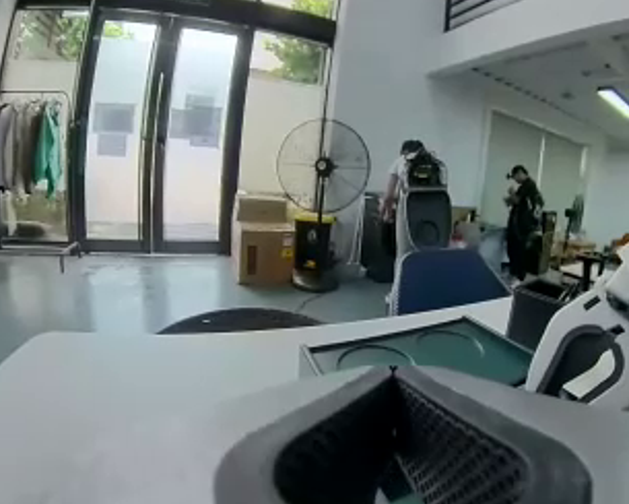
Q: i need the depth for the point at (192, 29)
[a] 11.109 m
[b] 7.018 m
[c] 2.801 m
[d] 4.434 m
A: [c]
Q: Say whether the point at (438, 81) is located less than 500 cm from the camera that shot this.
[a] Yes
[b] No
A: [a]
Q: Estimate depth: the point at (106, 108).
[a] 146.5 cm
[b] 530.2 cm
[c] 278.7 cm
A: [c]
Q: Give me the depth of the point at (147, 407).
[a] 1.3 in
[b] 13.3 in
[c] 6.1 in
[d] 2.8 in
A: [b]
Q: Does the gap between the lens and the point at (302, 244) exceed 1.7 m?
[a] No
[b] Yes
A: [b]
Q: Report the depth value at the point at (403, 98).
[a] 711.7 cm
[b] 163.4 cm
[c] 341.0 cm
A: [c]
